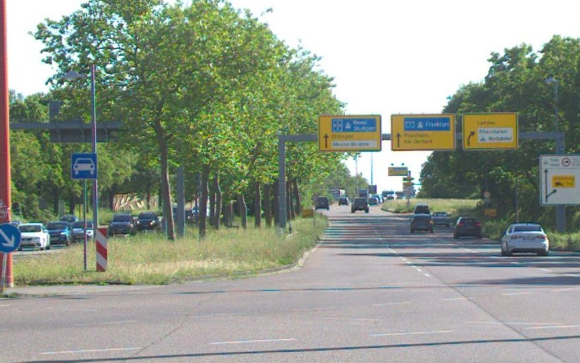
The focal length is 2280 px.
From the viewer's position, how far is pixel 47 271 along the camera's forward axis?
170ft

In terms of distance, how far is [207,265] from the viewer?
54876 millimetres

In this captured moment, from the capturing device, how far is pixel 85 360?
24265 mm

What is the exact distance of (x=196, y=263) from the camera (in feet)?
179

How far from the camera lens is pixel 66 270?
52.0 metres
